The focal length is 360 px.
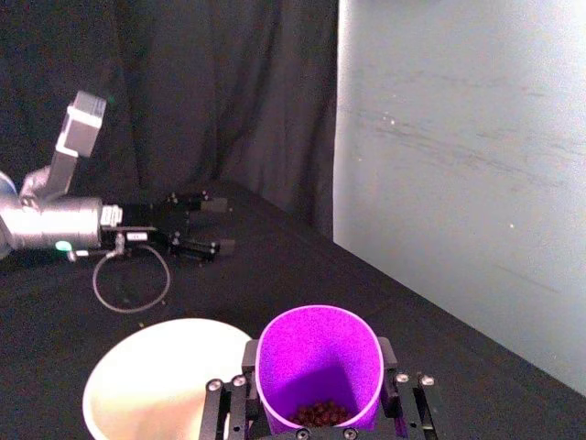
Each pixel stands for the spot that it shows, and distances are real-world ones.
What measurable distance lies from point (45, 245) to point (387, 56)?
764 millimetres

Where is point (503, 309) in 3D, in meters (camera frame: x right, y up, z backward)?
(0.426, -0.180, -0.724)

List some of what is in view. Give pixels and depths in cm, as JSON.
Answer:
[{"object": "mung beans", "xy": [318, 415], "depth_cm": 17.1}]

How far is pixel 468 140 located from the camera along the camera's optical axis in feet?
2.323

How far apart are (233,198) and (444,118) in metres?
0.485

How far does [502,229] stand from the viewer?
2.268 ft

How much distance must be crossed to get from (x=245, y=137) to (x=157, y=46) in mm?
293

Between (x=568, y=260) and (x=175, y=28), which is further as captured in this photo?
(x=175, y=28)

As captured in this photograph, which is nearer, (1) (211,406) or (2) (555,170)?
(1) (211,406)

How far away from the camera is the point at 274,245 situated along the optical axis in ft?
2.080

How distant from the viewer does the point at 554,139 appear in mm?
591

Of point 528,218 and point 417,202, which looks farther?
point 417,202

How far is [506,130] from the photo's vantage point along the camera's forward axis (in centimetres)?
64.7

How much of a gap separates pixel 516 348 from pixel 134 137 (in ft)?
3.024

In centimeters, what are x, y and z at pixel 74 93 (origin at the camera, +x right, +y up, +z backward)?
(-43.5, 25.3, -71.3)

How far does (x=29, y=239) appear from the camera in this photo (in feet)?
1.225

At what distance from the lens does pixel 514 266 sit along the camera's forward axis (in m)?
0.688

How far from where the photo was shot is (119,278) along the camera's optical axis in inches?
20.17
